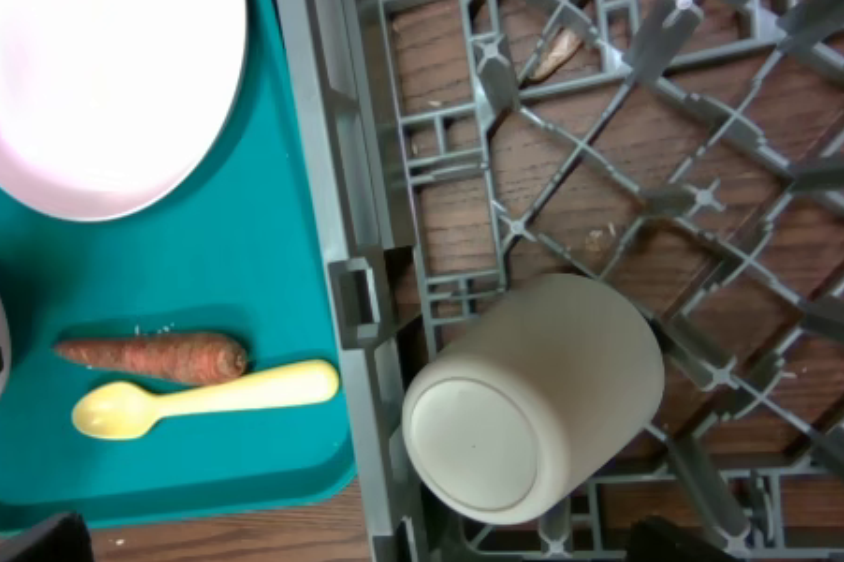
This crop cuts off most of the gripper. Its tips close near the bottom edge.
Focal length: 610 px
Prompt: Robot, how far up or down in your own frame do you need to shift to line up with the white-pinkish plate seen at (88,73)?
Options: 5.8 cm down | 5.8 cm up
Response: 5.8 cm up

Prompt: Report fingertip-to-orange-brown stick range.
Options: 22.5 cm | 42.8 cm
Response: 22.5 cm

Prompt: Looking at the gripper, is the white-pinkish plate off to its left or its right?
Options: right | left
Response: left

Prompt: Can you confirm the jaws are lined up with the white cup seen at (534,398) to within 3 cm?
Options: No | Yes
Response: No

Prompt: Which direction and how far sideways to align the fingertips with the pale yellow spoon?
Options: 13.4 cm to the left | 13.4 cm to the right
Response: 13.4 cm to the left

